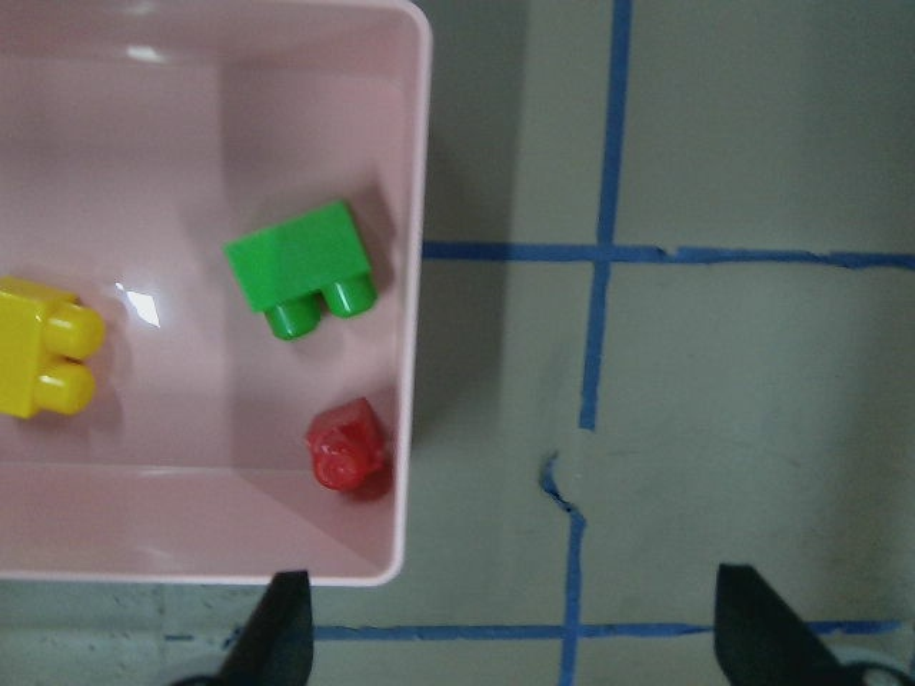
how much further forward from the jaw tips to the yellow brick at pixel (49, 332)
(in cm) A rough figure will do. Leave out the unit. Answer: 18
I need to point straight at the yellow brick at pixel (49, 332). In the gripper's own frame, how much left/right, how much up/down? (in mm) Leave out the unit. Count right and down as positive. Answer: -218, -44
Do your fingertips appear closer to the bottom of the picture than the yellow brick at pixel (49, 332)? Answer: yes
